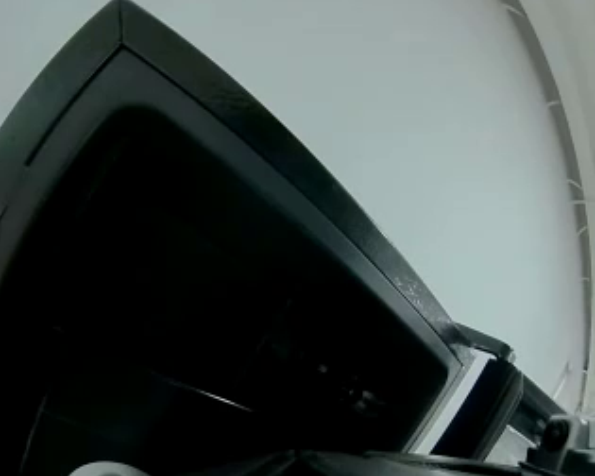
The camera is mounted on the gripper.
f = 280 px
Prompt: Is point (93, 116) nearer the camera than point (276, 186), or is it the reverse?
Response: Point (93, 116).

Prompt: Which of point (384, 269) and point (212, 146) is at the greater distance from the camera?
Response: Point (384, 269).

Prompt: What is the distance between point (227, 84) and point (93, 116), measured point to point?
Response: Roughly 5.4 centimeters.

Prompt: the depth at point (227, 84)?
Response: Roughly 11.7 centimeters.

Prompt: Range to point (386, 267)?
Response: Roughly 16.5 centimeters.

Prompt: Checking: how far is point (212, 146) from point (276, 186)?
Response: Roughly 3.2 centimeters.

